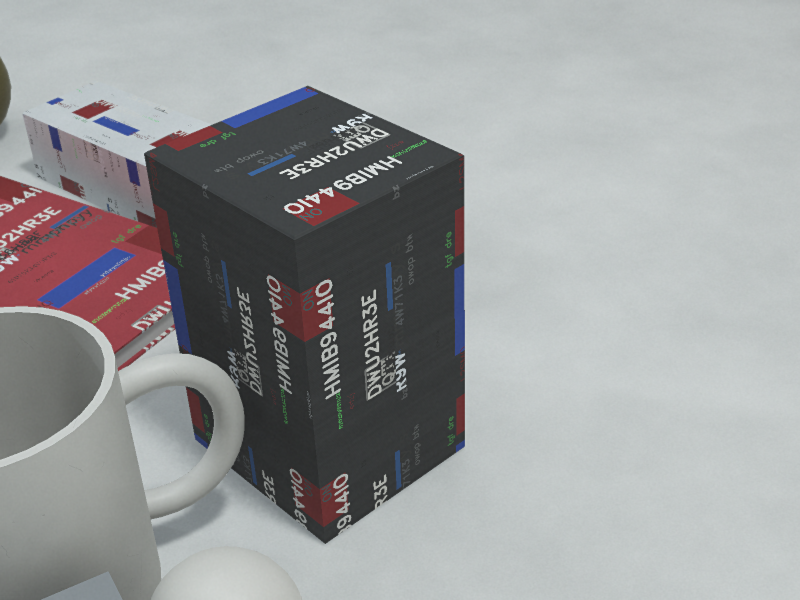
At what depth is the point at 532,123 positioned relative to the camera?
64.6 cm

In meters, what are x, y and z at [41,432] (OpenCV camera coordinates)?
(-0.119, 0.044, 0.388)

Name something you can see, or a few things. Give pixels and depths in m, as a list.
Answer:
- mug [90,464]: 0.323 m

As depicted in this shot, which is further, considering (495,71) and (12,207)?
(495,71)

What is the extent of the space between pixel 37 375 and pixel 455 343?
0.138 meters

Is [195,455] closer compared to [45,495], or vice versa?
[45,495]

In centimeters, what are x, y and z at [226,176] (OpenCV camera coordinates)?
(-5.3, -3.7, 35.4)

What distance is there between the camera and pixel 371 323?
14.28 inches

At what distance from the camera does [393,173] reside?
1.154ft

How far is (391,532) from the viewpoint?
39.7 cm

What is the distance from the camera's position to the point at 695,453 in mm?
424

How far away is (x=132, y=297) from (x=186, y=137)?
14.1 centimetres

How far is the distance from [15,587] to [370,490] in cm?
12.3

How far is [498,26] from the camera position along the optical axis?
0.762m

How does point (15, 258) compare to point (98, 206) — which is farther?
point (98, 206)

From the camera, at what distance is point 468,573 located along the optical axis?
0.381 metres

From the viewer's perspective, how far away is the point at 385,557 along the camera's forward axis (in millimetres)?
388

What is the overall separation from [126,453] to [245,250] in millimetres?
69
